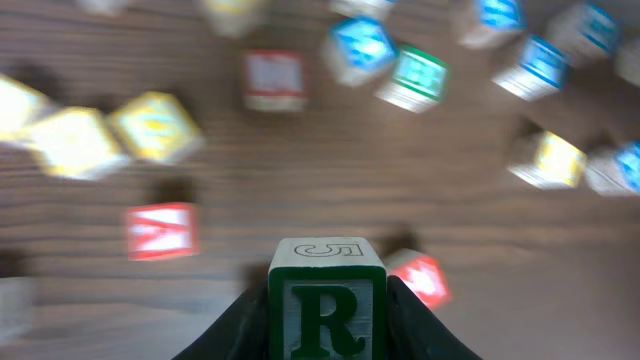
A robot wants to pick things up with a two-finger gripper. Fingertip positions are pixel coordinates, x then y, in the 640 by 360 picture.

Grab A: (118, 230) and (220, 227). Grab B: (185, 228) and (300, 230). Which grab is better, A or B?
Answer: A

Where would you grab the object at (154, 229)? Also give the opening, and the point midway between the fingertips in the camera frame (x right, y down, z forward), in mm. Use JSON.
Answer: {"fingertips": [[125, 230], [214, 226]], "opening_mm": 53, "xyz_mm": [-95, 30, 204]}

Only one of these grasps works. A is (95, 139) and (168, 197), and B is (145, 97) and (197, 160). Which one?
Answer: B

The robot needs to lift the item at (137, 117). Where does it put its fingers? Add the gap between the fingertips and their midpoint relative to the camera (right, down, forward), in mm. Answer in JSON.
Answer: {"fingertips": [[132, 100], [193, 167]], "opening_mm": 56, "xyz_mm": [-102, -29, 206]}

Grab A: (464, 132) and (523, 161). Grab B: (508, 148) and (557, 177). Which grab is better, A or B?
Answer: B

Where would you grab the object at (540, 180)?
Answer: [[493, 150], [564, 193]]

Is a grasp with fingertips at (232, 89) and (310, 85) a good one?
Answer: Yes

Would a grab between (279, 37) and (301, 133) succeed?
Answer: Yes

